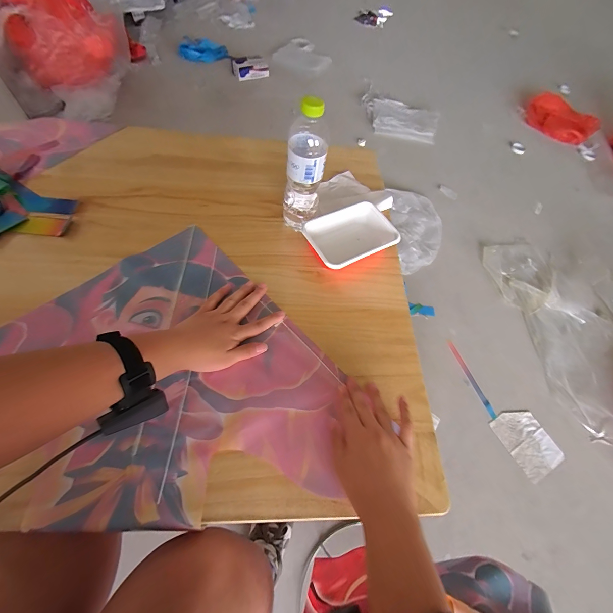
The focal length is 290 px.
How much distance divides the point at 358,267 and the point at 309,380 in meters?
0.23

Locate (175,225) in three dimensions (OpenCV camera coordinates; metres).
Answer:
(-0.245, -0.152, 0.547)

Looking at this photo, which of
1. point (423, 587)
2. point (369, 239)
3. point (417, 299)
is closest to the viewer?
point (423, 587)

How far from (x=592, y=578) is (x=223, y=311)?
1.19 m

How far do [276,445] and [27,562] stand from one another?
0.30 meters

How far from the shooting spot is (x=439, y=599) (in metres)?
0.26

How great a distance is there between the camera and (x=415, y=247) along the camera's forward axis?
1178mm

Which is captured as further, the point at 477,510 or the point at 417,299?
the point at 417,299

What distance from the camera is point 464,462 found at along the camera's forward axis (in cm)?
88.3

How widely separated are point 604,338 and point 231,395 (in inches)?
57.75

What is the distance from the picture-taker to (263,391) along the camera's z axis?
16.63 inches

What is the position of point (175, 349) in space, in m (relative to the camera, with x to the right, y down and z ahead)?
(-0.164, 0.054, 0.366)

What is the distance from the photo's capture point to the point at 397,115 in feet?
5.50

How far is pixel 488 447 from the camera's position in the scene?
0.89 metres

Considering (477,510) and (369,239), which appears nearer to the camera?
(369,239)

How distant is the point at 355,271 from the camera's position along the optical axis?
534 millimetres

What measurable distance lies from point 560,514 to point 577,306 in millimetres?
784

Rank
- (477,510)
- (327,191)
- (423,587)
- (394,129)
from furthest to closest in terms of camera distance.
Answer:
(394,129), (477,510), (327,191), (423,587)

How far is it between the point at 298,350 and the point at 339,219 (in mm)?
260

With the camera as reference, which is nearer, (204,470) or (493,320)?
(204,470)

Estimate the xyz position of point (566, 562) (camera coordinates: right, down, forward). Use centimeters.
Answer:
(70.8, 69.9, 79.6)

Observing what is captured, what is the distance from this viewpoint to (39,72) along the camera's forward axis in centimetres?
175.0

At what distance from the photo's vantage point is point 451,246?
126.8 centimetres
